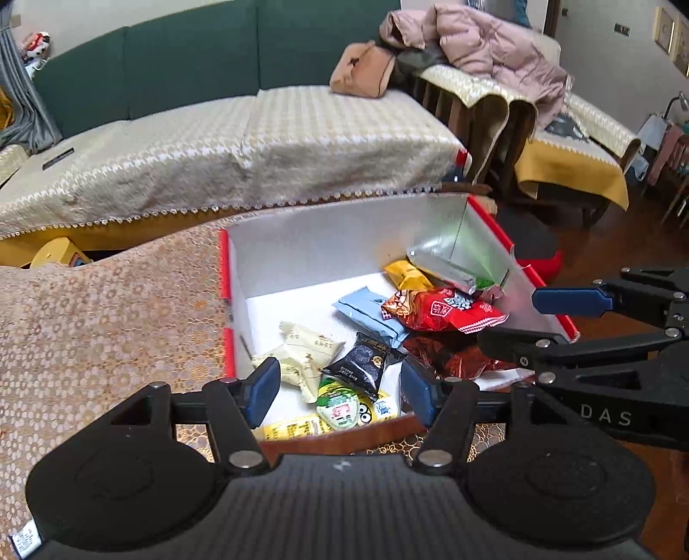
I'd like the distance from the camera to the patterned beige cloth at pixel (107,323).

344 millimetres

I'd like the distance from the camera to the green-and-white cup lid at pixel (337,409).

267 millimetres

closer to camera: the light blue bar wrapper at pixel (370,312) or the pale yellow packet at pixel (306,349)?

the pale yellow packet

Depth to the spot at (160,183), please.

824 millimetres

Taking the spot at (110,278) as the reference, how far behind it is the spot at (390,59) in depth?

650 millimetres

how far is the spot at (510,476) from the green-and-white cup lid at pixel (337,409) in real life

232 millimetres

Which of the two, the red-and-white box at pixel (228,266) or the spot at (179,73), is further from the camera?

the spot at (179,73)

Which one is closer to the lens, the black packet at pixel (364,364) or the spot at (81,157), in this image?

the black packet at pixel (364,364)

